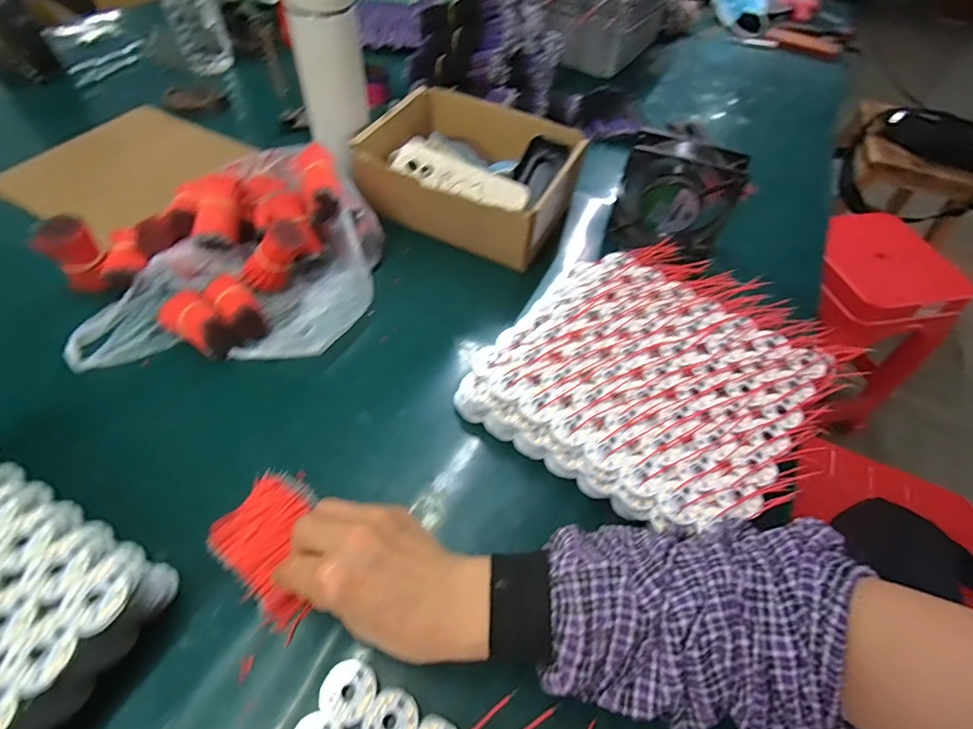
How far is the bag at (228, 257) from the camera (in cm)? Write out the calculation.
Opposite edges: (66, 343), (382, 255)
Real span ~ 32.1 cm
Span in the image = sqrt((382 - 66)**2 + (343 - 255)**2) = 328 px
Focal length ~ 490 px
Distance = focal length * real span / span in the image = 490 * 32.1 / 328 = 48.0 cm
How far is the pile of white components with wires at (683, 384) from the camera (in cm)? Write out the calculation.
Opposite edges: (513, 324), (790, 497)
Real span ~ 29.2 cm
Span in the image = sqrt((790 - 513)**2 + (497 - 324)**2) = 327 px
Distance = focal length * real span / span in the image = 490 * 29.2 / 327 = 43.8 cm
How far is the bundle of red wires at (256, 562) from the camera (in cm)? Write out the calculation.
Opposite edges: (287, 476), (288, 638)
Real span ~ 11.6 cm
Span in the image = sqrt((288 - 287)**2 + (638 - 476)**2) = 162 px
Distance = focal length * real span / span in the image = 490 * 11.6 / 162 = 35.1 cm
